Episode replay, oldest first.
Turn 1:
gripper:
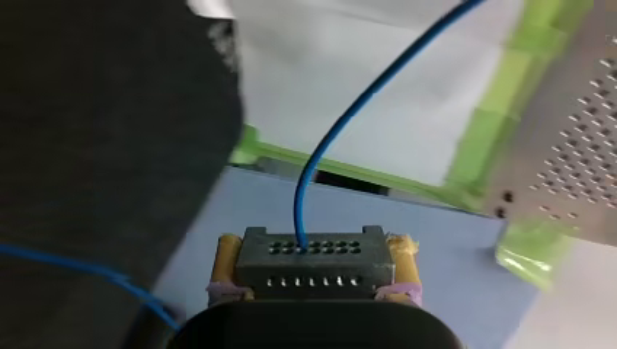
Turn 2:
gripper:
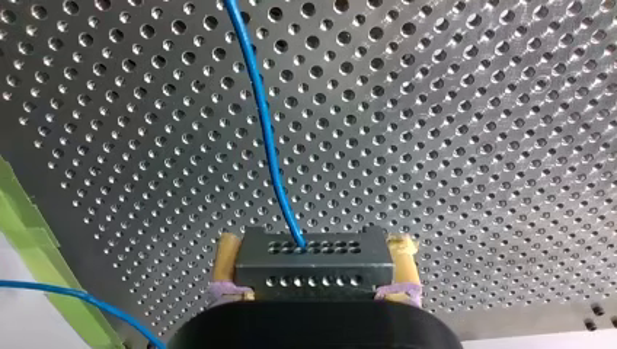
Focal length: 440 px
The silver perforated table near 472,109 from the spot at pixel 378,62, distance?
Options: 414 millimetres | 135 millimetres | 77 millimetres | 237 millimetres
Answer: 77 millimetres
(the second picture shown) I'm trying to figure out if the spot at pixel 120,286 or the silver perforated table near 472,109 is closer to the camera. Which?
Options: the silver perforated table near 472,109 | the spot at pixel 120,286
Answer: the silver perforated table near 472,109
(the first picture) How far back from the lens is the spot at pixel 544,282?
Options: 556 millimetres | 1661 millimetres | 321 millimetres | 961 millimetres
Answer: 556 millimetres
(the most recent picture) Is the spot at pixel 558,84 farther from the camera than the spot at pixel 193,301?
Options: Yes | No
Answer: No
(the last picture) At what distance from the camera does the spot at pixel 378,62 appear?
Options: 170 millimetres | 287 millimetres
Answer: 287 millimetres
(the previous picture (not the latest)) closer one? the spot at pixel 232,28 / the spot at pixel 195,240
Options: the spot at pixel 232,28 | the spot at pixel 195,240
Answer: the spot at pixel 232,28
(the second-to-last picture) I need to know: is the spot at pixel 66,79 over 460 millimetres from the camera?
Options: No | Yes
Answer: No
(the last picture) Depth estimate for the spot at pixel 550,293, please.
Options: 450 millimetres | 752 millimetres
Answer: 450 millimetres
